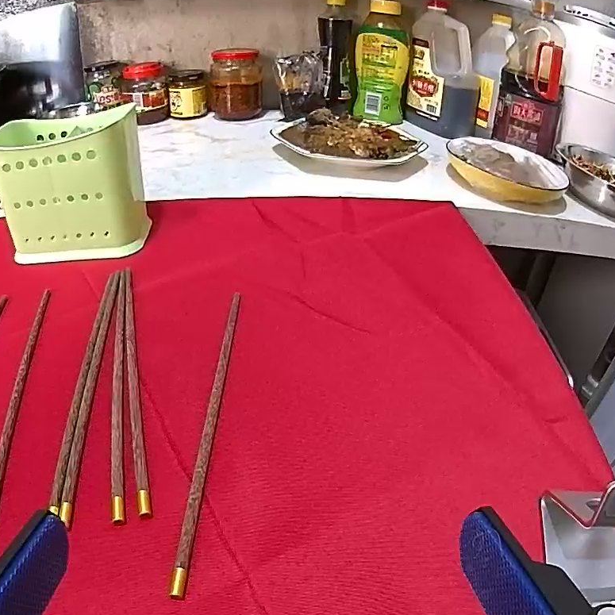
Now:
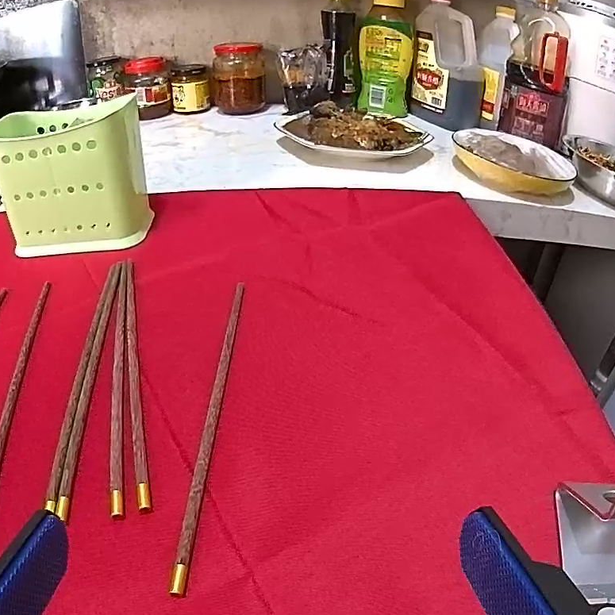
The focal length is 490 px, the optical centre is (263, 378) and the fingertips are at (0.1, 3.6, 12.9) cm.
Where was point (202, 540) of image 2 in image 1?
[201, 545]
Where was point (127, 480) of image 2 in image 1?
[127, 486]
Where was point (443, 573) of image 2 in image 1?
[439, 576]
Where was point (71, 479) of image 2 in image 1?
[73, 485]
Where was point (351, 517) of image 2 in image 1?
[345, 523]
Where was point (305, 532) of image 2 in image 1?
[303, 535]
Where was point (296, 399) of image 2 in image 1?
[291, 407]
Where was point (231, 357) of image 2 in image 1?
[228, 366]
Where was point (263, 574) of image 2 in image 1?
[260, 577]
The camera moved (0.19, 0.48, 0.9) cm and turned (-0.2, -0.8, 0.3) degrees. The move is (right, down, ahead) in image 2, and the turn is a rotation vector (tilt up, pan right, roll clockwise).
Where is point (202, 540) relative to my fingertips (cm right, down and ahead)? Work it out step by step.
Same point in image 1: (201, 545)
Lens distortion: small
Corrected for the turn = (201, 545) rotated by (0.2, 0.8, -0.3) degrees = (209, 543)
Shift in x = 209 - 202 = 7 px, too small to triangulate
Depth ≈ 24.2 cm
Right of the camera ≈ -3.1 cm
Down from the camera ≈ 8.4 cm
Offset = (right, down, depth) - fingertips = (-3.1, 8.4, 24.2) - (0.1, 3.6, 12.9) = (-3.2, 4.8, 11.3) cm
Between the fingers? no
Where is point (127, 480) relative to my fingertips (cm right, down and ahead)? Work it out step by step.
Same point in image 1: (127, 486)
Lens distortion: small
Corrected for the turn = (127, 486) rotated by (0.2, 0.8, -0.3) degrees = (135, 484)
Shift in x = 135 - 127 = 8 px, too small to triangulate
Depth ≈ 26.8 cm
Right of the camera ≈ -7.8 cm
Down from the camera ≈ 5.8 cm
Offset = (right, down, depth) - fingertips = (-7.8, 5.8, 26.8) - (0.1, 3.6, 12.9) = (-7.9, 2.2, 13.9) cm
Between the fingers? no
